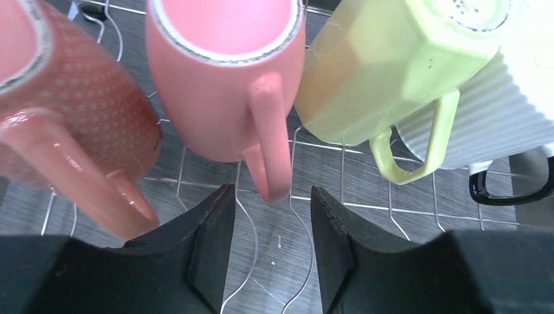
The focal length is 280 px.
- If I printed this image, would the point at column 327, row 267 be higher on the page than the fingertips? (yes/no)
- no
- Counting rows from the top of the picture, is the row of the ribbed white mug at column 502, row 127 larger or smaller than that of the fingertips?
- smaller
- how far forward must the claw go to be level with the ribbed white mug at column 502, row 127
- 3 cm
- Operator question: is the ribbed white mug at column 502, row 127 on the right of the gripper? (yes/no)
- yes
